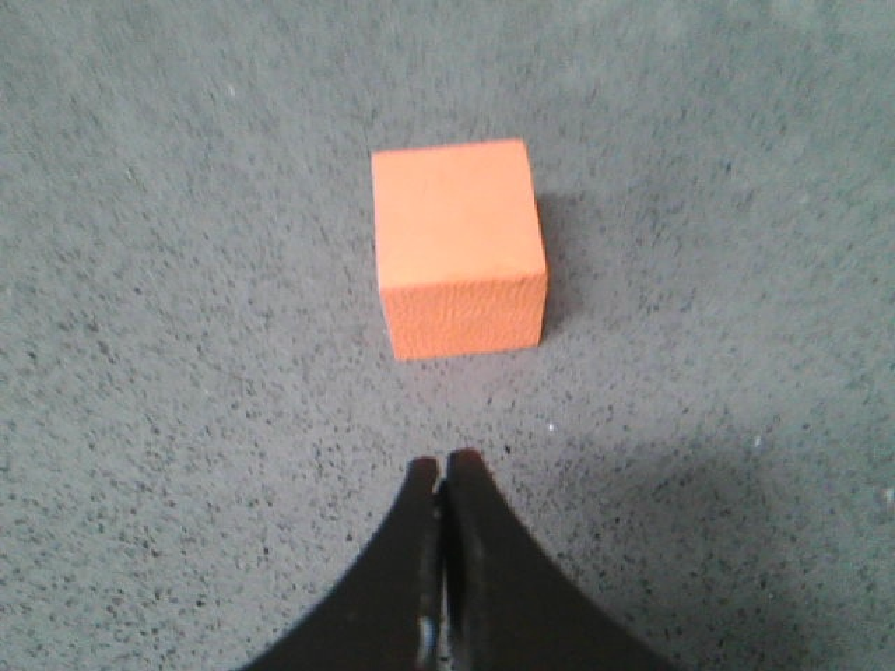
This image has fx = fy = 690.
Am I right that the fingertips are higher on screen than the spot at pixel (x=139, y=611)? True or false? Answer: true
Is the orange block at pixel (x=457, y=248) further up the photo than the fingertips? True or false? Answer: true
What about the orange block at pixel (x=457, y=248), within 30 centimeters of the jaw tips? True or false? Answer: true
